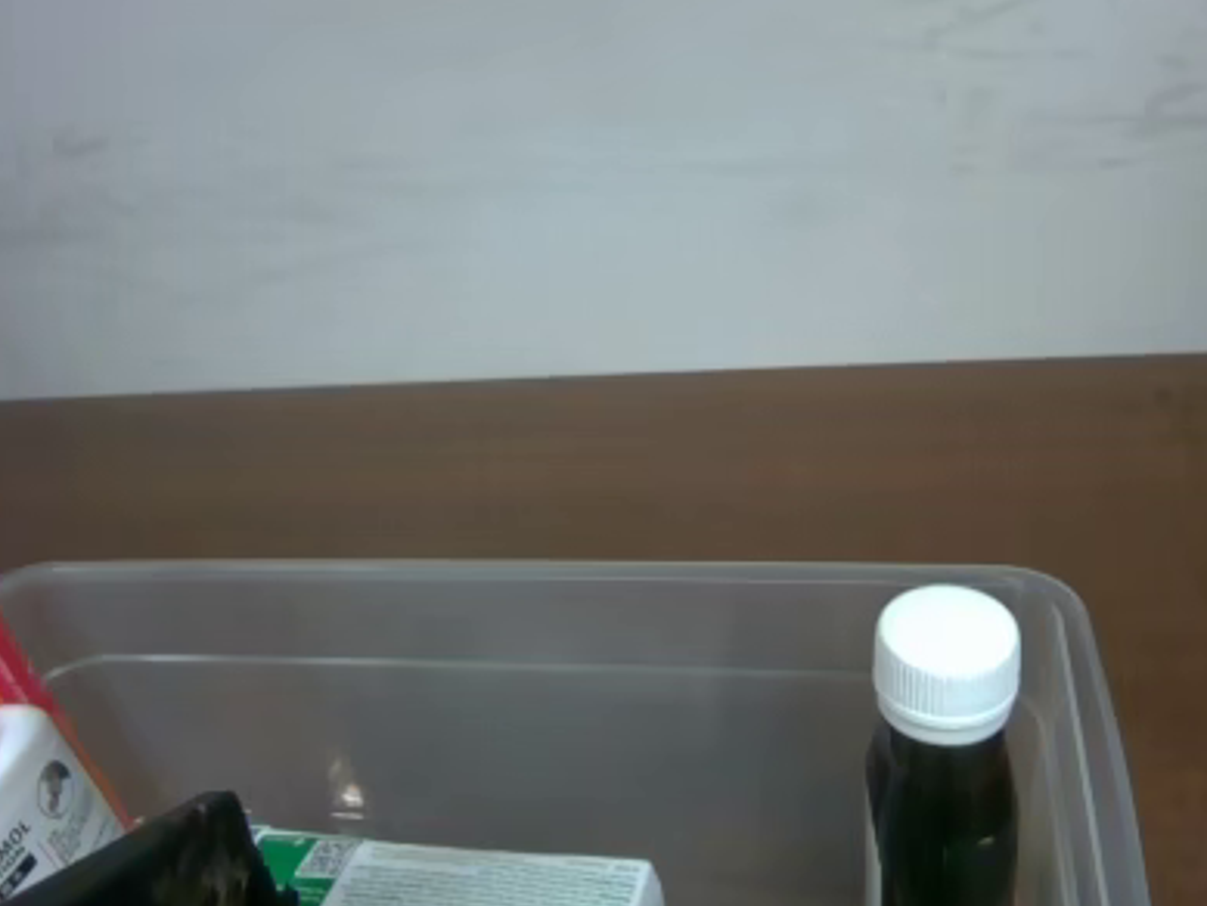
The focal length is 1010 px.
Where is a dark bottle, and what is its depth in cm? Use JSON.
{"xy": [944, 656], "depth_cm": 20.5}
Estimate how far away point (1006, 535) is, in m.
0.447
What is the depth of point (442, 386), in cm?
67.9
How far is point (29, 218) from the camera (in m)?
0.687
